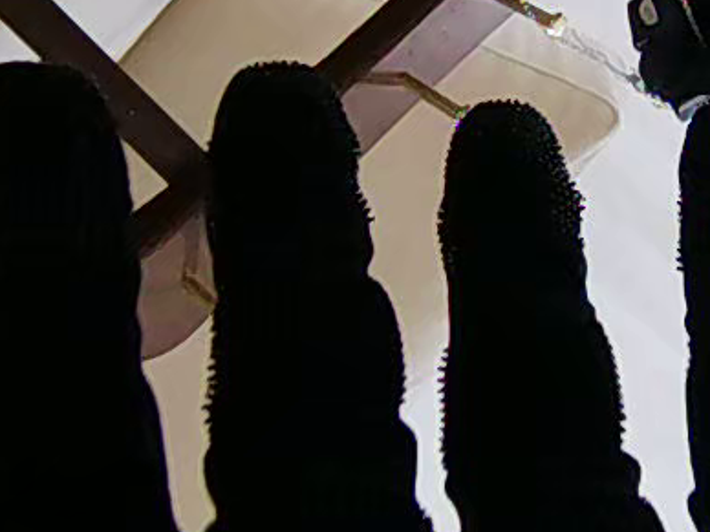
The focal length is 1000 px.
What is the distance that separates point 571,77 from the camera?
20.60 inches

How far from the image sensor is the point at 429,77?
0.330 meters

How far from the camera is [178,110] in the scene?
504mm

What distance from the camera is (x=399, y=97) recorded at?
12.93 inches

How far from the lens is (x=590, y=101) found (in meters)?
0.525

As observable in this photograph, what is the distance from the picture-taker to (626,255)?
0.530m

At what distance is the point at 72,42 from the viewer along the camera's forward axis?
309mm
